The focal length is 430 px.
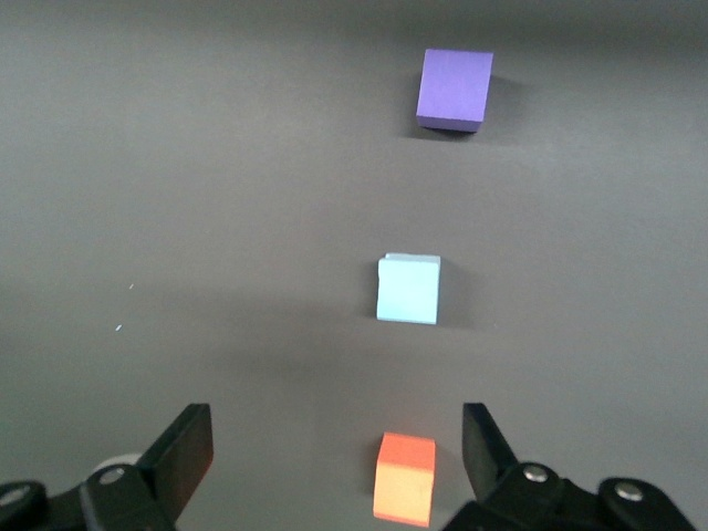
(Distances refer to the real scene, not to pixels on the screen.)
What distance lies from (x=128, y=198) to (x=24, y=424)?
14.95 inches

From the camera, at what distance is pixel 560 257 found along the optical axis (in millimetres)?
444

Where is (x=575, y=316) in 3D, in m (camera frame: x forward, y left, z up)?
(0.449, -0.231, -0.053)

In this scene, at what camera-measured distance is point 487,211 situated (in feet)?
1.482

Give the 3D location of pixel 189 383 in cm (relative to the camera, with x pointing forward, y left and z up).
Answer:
(55.2, 21.7, -15.0)

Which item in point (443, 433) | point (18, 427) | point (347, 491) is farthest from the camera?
point (18, 427)

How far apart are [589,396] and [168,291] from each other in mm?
507

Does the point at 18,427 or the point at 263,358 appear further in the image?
the point at 18,427

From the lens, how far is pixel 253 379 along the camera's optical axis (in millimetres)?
533

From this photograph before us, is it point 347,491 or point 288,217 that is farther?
point 347,491

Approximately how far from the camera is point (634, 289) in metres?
0.435

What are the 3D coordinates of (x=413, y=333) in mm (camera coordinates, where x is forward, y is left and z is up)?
(486, -64, -75)

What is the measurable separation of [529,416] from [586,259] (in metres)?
0.183

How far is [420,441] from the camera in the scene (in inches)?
19.56

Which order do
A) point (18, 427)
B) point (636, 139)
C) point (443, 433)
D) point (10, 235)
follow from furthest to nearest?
1. point (18, 427)
2. point (10, 235)
3. point (443, 433)
4. point (636, 139)

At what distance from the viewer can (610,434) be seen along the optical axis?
0.460 meters

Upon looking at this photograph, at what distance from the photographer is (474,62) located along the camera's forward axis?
38.1 centimetres

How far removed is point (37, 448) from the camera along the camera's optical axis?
2.026 feet

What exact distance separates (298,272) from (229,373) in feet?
0.529

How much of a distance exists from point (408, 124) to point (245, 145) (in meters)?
0.188

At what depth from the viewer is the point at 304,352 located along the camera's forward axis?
0.515 meters

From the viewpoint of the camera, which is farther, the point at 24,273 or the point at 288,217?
the point at 24,273

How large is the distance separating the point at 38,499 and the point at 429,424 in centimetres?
44.9
